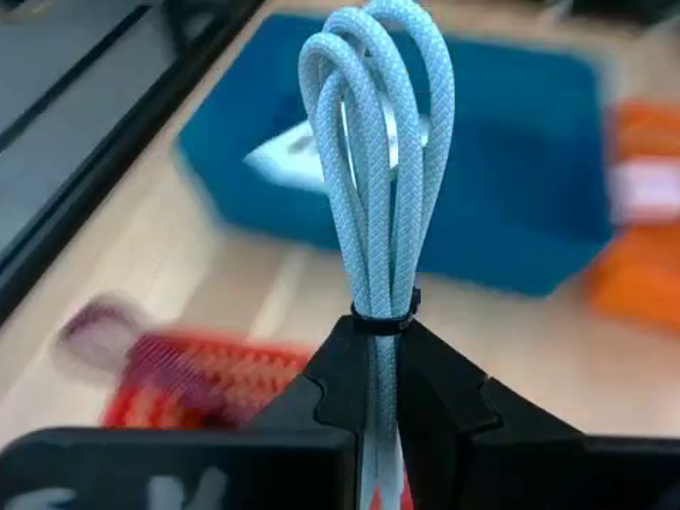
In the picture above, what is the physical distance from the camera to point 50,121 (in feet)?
5.328

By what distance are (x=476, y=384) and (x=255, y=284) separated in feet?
0.759

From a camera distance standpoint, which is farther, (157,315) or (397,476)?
(157,315)

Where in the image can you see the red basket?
(184, 386)

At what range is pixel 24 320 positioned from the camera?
266 mm

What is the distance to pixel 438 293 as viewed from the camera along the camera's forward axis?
0.292 metres

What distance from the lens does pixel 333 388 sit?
6.9cm

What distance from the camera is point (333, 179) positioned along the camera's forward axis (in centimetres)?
8.9

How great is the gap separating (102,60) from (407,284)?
223.6 cm

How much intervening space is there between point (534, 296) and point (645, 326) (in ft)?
0.217

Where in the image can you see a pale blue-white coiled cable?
[373,140]

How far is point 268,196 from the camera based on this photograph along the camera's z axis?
0.889 ft

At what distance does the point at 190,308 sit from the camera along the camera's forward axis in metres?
0.277

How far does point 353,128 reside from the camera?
8.7 centimetres

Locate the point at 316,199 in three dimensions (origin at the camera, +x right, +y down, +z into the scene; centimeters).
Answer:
(-1.4, -3.2, 26.3)

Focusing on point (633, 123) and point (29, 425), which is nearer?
point (29, 425)

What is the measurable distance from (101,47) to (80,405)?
211.7cm

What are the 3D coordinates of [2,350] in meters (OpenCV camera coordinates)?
(-0.195, 0.055, 0.254)

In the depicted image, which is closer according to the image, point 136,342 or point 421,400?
point 421,400
